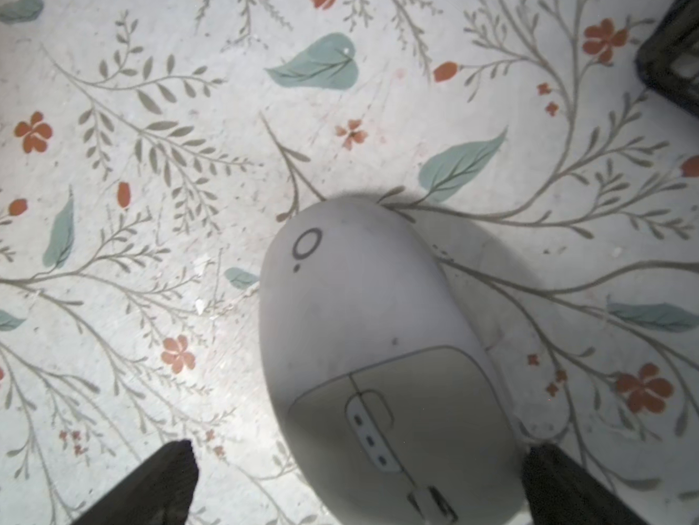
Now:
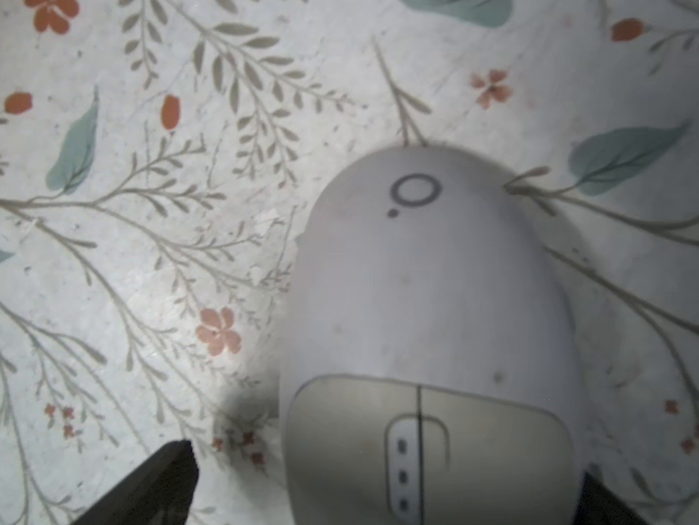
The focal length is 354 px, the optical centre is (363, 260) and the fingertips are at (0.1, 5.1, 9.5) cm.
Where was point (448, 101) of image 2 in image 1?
[321, 150]
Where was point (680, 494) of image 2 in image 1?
[554, 431]
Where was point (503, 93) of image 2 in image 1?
[361, 136]
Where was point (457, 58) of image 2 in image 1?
[323, 116]
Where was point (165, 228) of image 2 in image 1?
[130, 281]
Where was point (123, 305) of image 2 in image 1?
[107, 345]
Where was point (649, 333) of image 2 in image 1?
[504, 302]
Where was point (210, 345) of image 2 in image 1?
[173, 365]
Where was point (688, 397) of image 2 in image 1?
[545, 349]
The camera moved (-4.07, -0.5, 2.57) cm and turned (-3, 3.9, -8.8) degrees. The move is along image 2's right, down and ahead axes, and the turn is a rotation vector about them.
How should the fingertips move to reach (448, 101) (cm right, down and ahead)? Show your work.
In image 1: (321, 150)
Lens distortion: small
Without the rotation = (321, 150) rotated by (3, -3.9, 8.8) degrees = (315, 121)
Shift in x = 315 − 448 = -133 px
Pixels from centre = 315 − 363 = -48 px
Depth = (focal length × move right − pixels from centre × move ahead) ÷ shift = (354 × (-4.07) − (-48) × 2.57) ÷ (-133) = (-1440.78 − (-123.36)) ÷ (-133) = -1317.42 ÷ (-133) = 9.9 cm
Right of the camera ≈ 2.4 cm
Down from the camera ≈ -4.1 cm
Offset = (right, down, depth) − fingertips = (2.4, -4.1, 9.9) − (0.1, 5.1, 9.5) = (2.3, -9.2, 0.4) cm
Between the fingers? no
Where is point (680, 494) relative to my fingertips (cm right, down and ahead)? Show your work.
In image 1: (554, 431)
Lens distortion: small
Without the rotation = (554, 431) rotated by (3, -3.9, 8.8) degrees = (495, 428)
Shift in x = 495 − 680 = -185 px
Pixels from centre = 495 − 363 = 132 px
Depth = (focal length × move right − pixels from centre × move ahead) ÷ shift = (354 × (-4.07) − 132 × 2.57) ÷ (-185) = (-1440.78 − 339.24) ÷ (-185) = -1780.02 ÷ (-185) = 9.6 cm
Right of the camera ≈ 8.7 cm
Down from the camera ≈ 5.9 cm
Offset = (right, down, depth) − fingertips = (8.7, 5.9, 9.6) − (0.1, 5.1, 9.5) = (8.6, 0.8, 0.1) cm
Between the fingers? no
